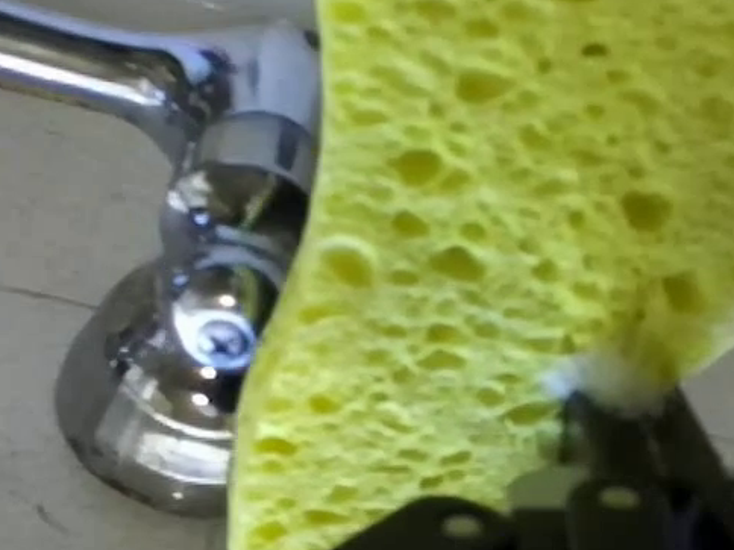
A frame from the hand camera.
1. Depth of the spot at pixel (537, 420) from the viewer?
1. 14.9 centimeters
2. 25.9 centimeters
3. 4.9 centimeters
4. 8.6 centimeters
1
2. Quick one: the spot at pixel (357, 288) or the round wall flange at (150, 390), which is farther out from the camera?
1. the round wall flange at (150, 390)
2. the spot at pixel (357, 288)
1
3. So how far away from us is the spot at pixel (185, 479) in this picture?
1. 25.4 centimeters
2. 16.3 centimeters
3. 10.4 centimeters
1
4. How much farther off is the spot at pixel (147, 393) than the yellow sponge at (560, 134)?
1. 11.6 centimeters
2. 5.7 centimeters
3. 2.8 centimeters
1
